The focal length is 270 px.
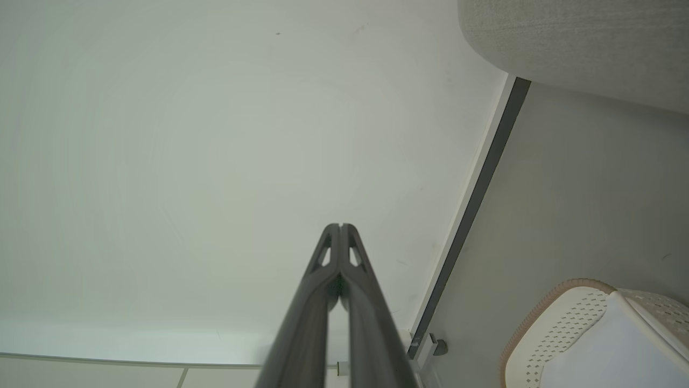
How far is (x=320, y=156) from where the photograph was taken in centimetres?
68.6

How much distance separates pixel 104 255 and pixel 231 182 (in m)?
0.515

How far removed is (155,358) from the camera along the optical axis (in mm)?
1112

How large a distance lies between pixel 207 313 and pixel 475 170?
1045mm

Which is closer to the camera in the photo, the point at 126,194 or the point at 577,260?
the point at 577,260

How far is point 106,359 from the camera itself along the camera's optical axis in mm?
1089

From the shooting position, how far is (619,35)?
0.156m

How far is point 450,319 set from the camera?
935 mm

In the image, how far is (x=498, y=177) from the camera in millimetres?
724

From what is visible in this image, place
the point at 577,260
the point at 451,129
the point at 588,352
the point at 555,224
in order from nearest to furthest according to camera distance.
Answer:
the point at 588,352 → the point at 577,260 → the point at 555,224 → the point at 451,129

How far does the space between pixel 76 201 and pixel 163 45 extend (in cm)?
51.8

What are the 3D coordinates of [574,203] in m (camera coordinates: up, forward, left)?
(0.020, 0.502, -0.458)

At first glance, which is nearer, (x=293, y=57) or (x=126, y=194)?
(x=293, y=57)

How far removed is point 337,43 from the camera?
0.554 meters

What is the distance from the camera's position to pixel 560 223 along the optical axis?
0.530 m

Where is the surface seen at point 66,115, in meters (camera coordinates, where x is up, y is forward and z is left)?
(0.234, 0.583, 0.656)

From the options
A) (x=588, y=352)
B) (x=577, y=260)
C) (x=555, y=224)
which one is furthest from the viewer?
(x=555, y=224)

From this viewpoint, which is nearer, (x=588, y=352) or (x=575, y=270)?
(x=588, y=352)

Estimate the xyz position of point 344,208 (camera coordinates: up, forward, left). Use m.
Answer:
(0.016, 0.777, -0.002)

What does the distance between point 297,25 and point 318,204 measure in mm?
430

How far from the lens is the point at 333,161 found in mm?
695

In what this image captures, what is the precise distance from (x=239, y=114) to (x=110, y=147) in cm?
34.3

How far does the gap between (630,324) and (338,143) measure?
0.632 meters
